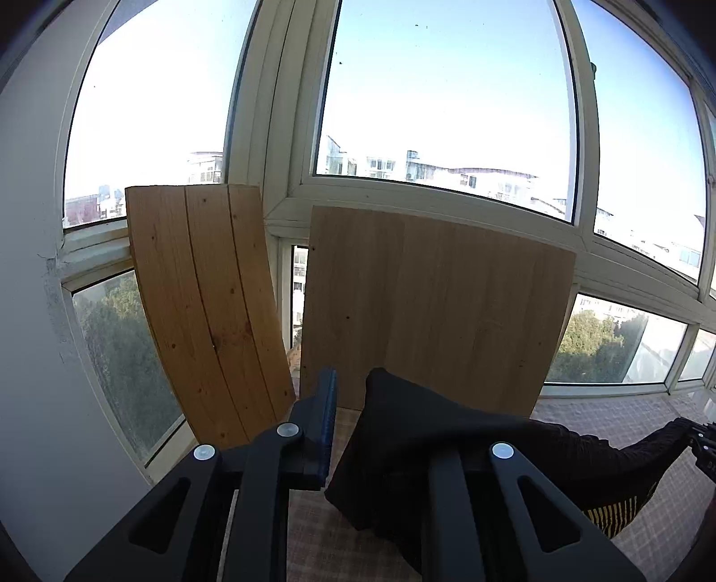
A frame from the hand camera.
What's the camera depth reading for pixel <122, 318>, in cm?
approximately 28.4 cm
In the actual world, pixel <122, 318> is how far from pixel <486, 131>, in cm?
approximately 71.9 cm
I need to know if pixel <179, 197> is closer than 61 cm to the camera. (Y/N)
Y
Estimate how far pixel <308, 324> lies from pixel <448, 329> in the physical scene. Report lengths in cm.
approximately 26.9 cm
